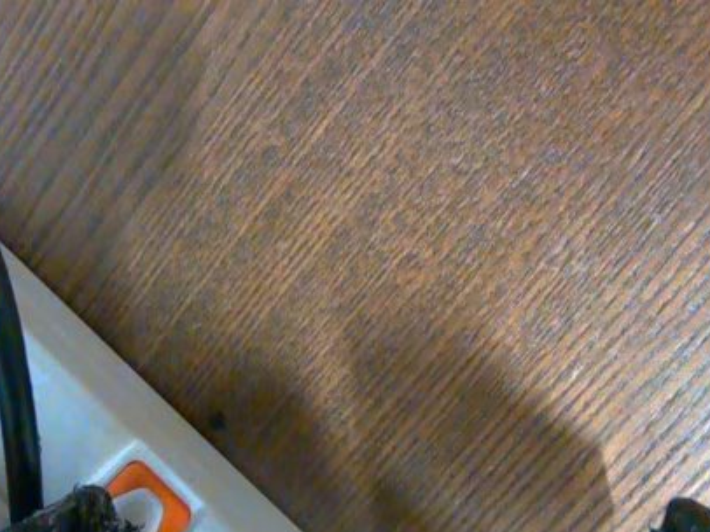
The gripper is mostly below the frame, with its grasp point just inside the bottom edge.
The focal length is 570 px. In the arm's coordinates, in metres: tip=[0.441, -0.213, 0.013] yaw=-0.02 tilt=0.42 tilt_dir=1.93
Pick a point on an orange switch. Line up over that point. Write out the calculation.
Orange switch: at (135, 480)
Spot straight below the gripper: (409, 477)
Offset right in the picture: about -0.047 m
Offset up in the picture: about 0.003 m
Picture right, in the arm's axes = (cos(yaw), sin(yaw)) = (cos(-0.02), sin(-0.02)) = (1.000, -0.020)
Picture up, in the arm's axes = (-sin(yaw), cos(yaw)) = (0.020, 1.000)
Move = offset right * picture right + offset up * picture up = -0.047 * (1.000, -0.020) + 0.003 * (0.020, 1.000) = (-0.047, 0.004) m
Goal = tip + move = (0.441, -0.213) + (-0.047, 0.004) = (0.394, -0.209) m
Length of the move = sqrt((-0.047)^2 + 0.004^2) = 0.047 m
Lined up before moving (within 0.02 m)? 0.047 >= 0.02, so no
